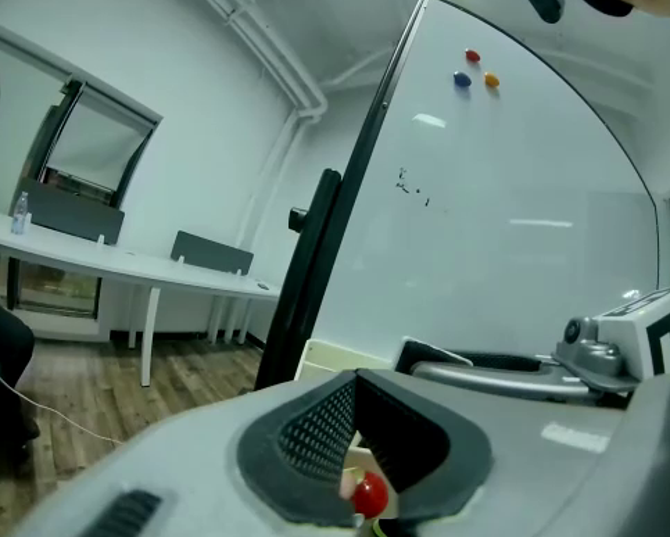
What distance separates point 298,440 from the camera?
6.1cm

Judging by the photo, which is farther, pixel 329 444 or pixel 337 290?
pixel 337 290

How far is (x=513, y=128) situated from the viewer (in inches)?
8.61

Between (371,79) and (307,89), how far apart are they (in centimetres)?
77.1

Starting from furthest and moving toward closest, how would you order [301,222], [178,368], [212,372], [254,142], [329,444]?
[254,142], [212,372], [178,368], [301,222], [329,444]

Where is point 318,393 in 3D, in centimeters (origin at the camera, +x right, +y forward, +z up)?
(-0.8, 8.1, -5.3)

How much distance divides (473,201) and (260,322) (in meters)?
2.495

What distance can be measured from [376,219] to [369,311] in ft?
0.309

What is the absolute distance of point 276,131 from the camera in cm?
203.5

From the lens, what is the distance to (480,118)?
21.7 cm

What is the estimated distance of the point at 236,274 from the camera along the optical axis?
6.792ft

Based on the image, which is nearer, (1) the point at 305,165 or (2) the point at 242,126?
(2) the point at 242,126

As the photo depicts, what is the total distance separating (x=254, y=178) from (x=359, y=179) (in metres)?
2.181

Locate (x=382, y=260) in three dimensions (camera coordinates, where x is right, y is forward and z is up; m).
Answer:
(0.048, 0.208, 0.009)

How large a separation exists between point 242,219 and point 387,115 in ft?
6.963

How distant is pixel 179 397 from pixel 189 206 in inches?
58.37

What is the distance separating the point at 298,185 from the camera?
7.181 feet

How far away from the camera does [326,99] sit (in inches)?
79.87

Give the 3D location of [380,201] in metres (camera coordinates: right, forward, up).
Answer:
(0.047, 0.210, 0.070)

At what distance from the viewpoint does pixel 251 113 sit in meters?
1.732

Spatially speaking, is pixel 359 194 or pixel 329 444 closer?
pixel 329 444

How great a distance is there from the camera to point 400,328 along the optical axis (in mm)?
206

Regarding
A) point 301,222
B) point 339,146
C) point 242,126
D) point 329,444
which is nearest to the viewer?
point 329,444
